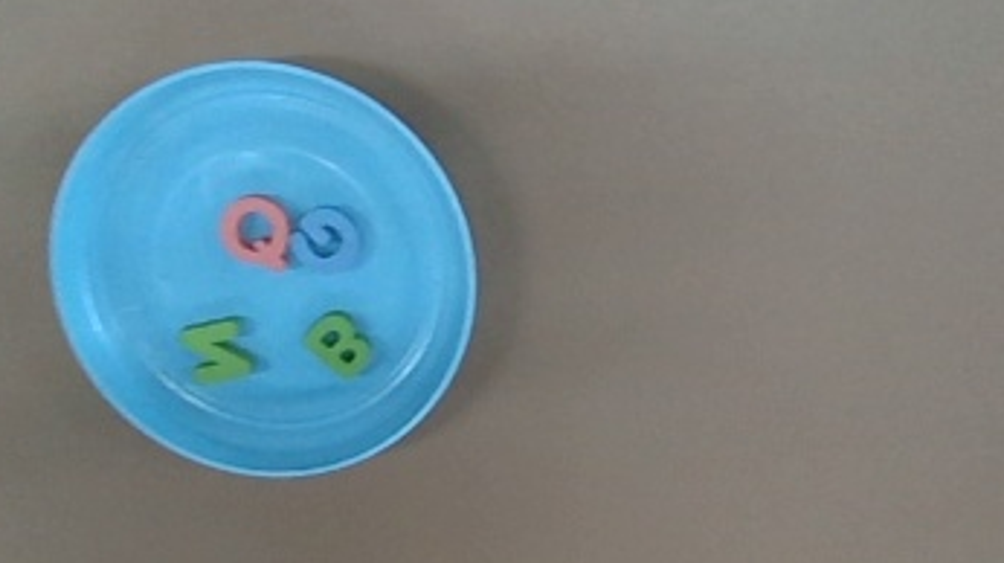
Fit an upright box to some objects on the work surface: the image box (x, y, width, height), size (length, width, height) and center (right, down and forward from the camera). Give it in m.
blue plate: [49, 61, 427, 415], [0.192, 0.192, 0.021], [-0.111, -0.003, 0.539] m

